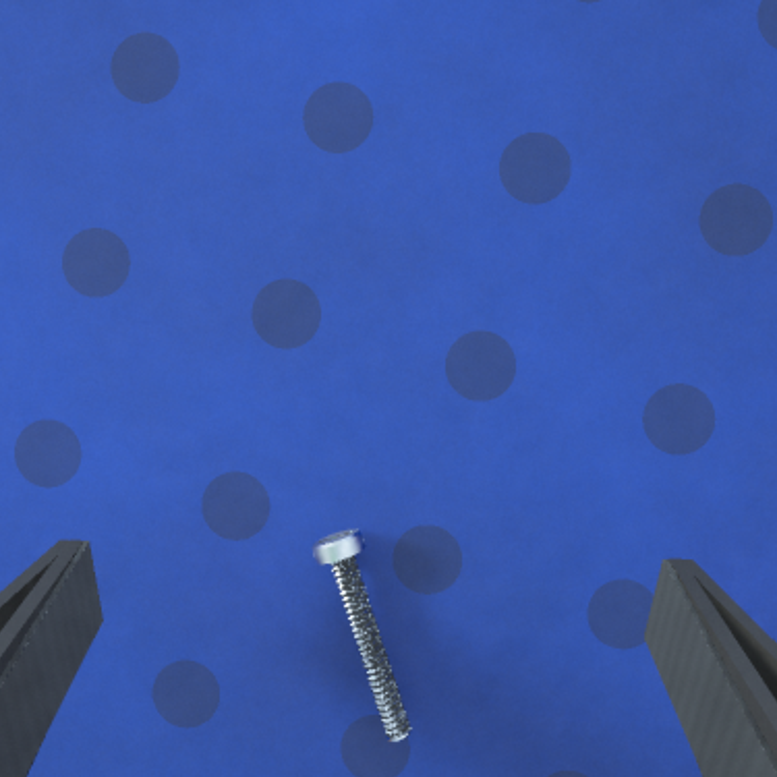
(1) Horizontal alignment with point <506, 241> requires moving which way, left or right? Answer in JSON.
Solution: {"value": "right"}
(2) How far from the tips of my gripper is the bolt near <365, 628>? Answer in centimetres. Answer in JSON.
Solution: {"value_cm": 1.2}
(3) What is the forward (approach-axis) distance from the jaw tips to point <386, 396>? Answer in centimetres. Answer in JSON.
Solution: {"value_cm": 2.4}
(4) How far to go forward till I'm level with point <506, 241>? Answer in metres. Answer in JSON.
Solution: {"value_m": 0.033}
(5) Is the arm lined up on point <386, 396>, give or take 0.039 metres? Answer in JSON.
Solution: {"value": true}
